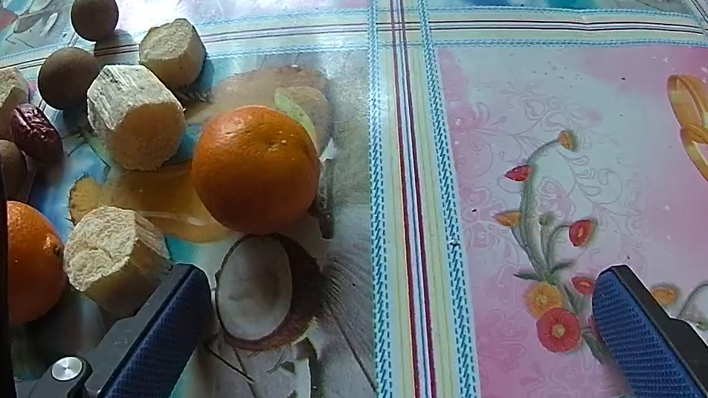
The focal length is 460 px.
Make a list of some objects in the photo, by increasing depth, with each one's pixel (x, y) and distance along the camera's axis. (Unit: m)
1. beige cut root chunk: [114, 257]; 0.100 m
2. orange fruit: [255, 169]; 0.105 m
3. beige cut root chunk: [139, 121]; 0.120 m
4. brown round nut: [31, 131]; 0.127 m
5. brown round nut: [65, 79]; 0.139 m
6. beige cut root chunk: [174, 50]; 0.146 m

